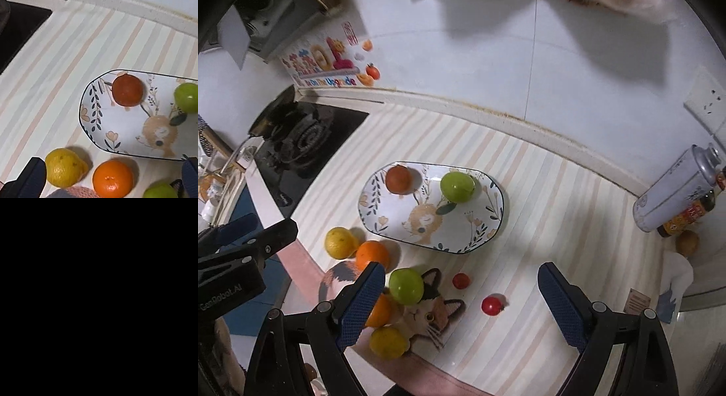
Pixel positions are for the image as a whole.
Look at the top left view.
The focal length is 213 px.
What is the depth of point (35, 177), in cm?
9.8
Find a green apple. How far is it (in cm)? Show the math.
Position in the image: (190, 98)
Opposite edges: (190, 82), (190, 113)
Apparent size = 113 − 82 = 31 px
True size ≈ 5.4 cm
Distance from the camera = focal length × true size / apparent size = 213 × 5.4 / 31 = 37.1 cm
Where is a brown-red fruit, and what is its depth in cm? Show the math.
Position in the image: (127, 90)
Opposite edges: (111, 86), (144, 94)
Apparent size = √((144 − 111)² + (94 − 86)²) = 34 px
True size ≈ 5.6 cm
Distance from the camera = focal length × true size / apparent size = 213 × 5.6 / 34 = 35.1 cm
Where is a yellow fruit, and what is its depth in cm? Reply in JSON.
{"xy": [63, 167], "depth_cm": 28.8}
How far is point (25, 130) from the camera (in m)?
0.373
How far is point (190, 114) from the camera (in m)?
0.376
